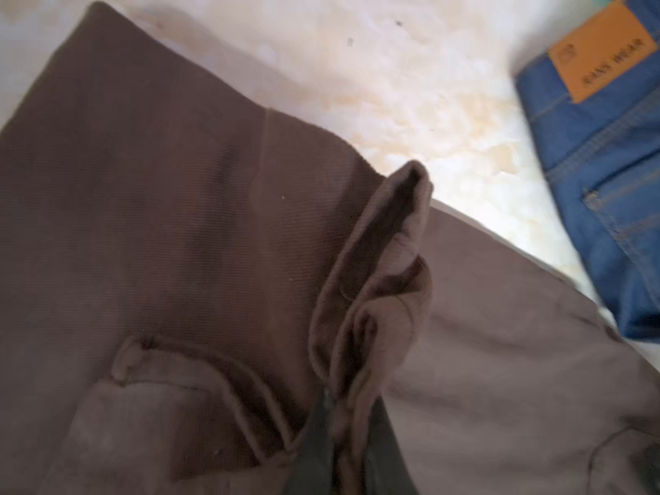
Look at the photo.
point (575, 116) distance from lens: 9.2 inches.
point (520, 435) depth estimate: 9.1 inches.
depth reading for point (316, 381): 5.4 inches.
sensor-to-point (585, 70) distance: 9.0 inches.
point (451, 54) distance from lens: 9.3 inches.
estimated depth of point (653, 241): 9.0 inches.
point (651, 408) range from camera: 10.2 inches.
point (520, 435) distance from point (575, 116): 10.6 inches.
